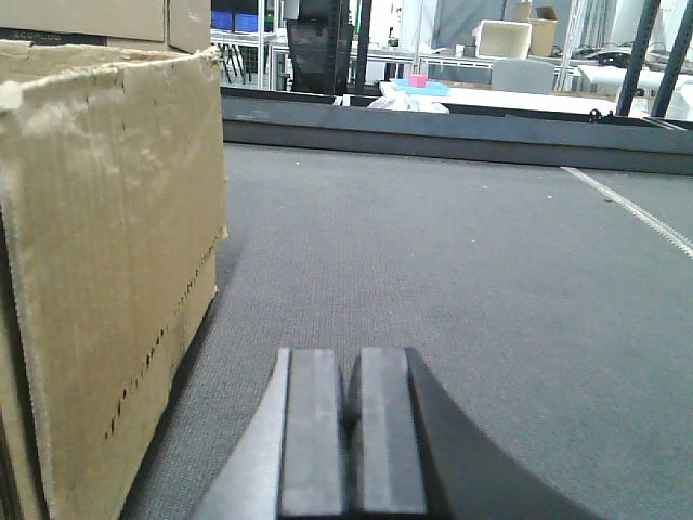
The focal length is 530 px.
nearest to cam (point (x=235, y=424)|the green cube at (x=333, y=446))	no green cube in view
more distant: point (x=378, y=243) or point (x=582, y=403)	point (x=378, y=243)
